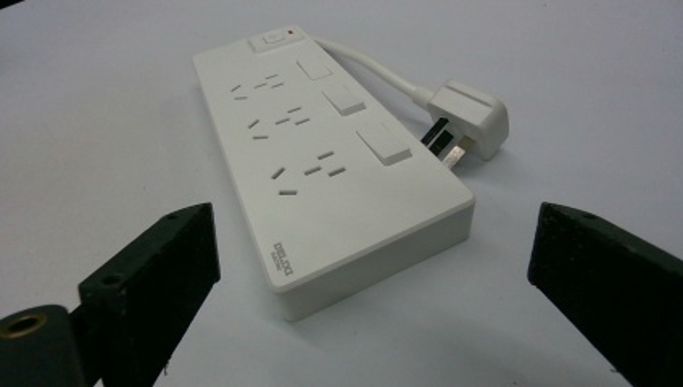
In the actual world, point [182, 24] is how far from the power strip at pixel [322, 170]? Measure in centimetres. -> 31.9
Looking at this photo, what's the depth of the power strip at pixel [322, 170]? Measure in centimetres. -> 15.6
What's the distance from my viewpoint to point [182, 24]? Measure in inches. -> 14.7
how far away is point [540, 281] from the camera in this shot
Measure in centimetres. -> 9.2
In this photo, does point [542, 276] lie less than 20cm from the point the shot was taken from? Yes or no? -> yes
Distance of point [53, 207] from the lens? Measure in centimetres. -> 19.7
